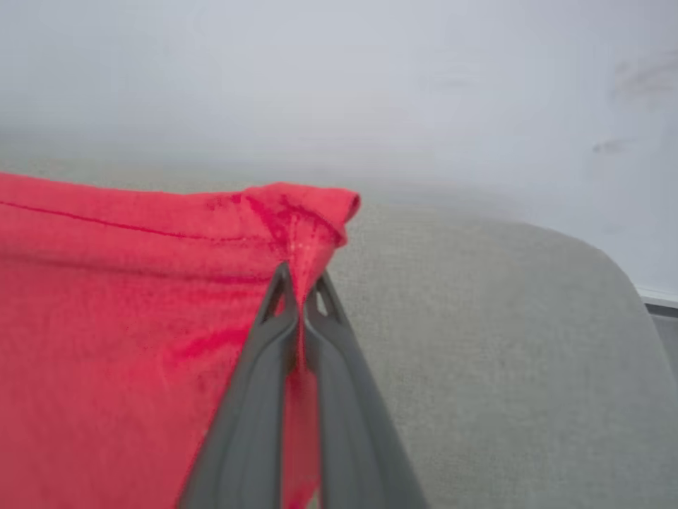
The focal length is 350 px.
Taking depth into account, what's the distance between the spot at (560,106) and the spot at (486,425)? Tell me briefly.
Roughly 36.8 cm.
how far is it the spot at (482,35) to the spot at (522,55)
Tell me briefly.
It's about 5.1 cm.
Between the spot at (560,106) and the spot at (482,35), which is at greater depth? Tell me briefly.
Farther: the spot at (560,106)
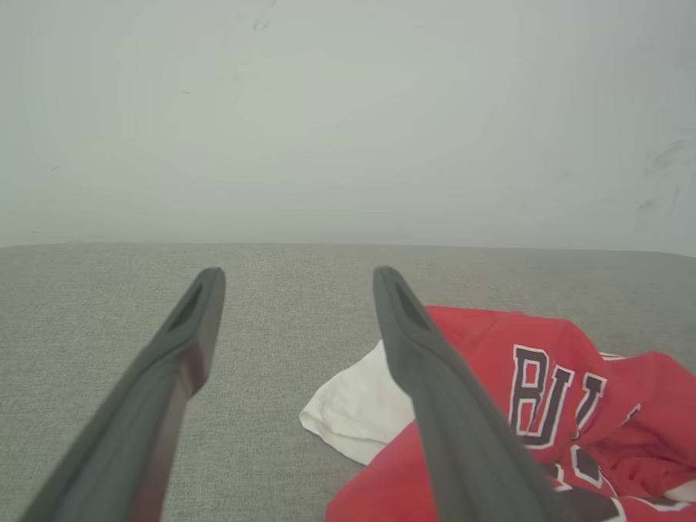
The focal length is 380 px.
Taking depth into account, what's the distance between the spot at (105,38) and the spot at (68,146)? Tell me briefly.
Roughly 16.8 cm.
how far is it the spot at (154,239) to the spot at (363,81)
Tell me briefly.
It's about 42.1 cm.
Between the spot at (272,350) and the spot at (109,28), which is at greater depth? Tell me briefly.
Farther: the spot at (109,28)
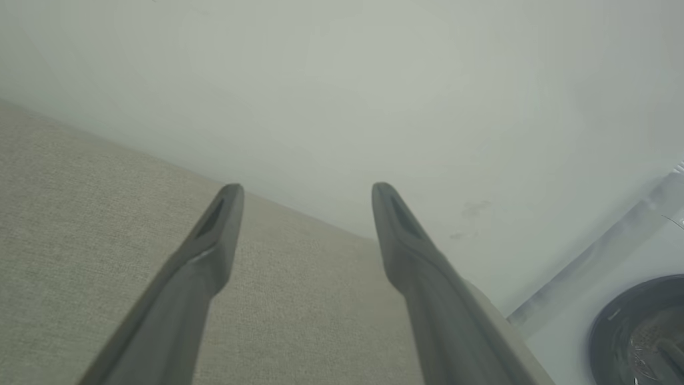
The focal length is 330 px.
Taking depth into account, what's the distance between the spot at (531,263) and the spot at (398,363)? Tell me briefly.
Roughly 89.5 cm.
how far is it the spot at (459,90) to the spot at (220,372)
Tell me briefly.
It's about 64.5 cm.
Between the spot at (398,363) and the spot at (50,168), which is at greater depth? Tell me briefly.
Farther: the spot at (398,363)
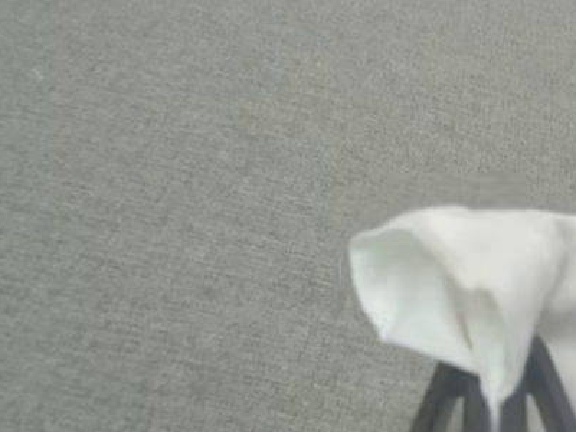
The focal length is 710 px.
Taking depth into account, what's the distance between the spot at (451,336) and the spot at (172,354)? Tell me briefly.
Roughly 11.5 cm.
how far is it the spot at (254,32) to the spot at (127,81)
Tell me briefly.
It's about 5.7 cm.
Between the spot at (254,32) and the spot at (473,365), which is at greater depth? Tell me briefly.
Farther: the spot at (254,32)
